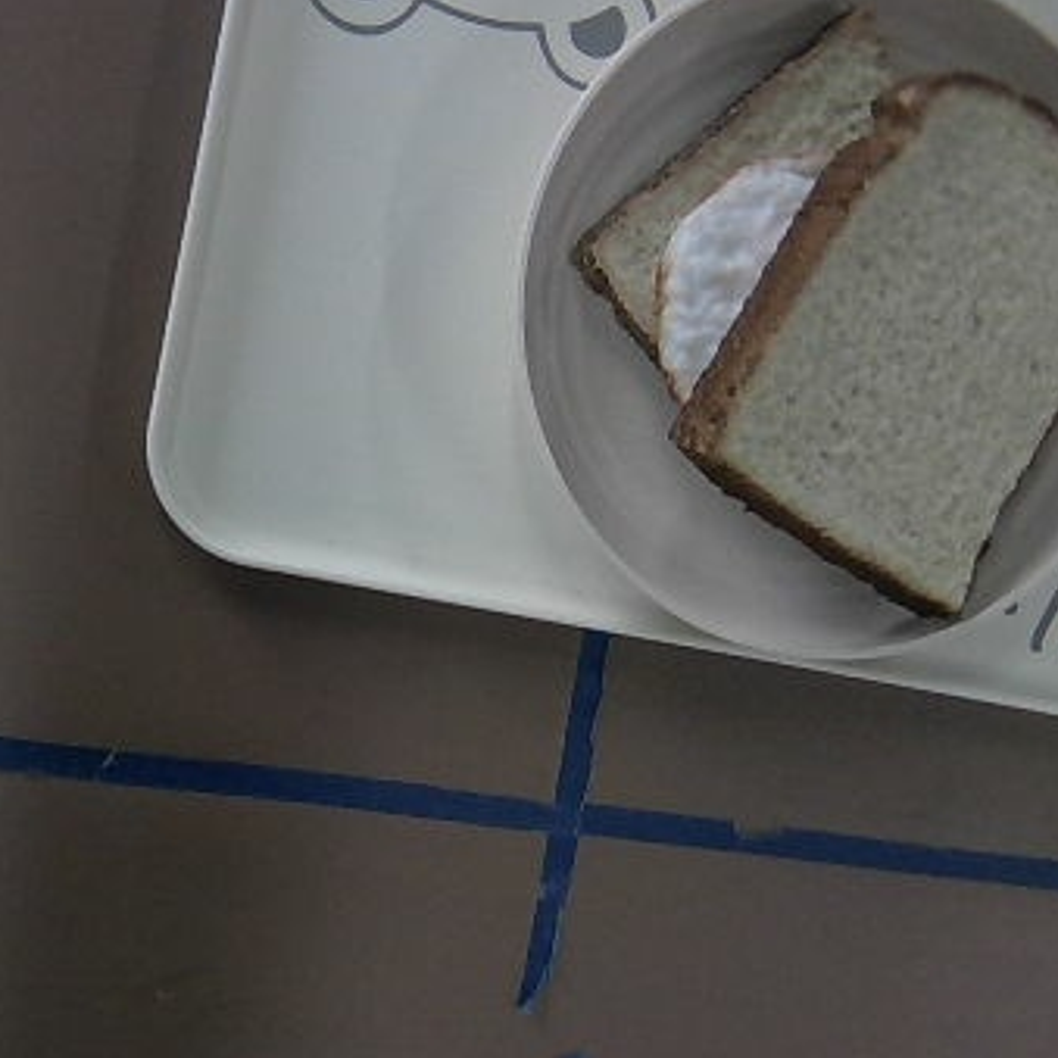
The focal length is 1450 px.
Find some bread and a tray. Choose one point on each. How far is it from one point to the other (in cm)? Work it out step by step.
Bread: at (900, 363), depth ≈ 39.5 cm
Tray: at (422, 20), depth ≈ 41.0 cm
Gap in the image plane ≈ 16.4 cm
Depth gap = 41.0 - 39.5 = 1.5 cm
Total distance = √(gap in the image plane² + depth gap²) = √(16.4² + 1.5²) = 16.5 cm
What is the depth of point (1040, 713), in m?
0.464
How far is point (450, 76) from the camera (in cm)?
41.4
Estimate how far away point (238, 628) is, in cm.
42.0
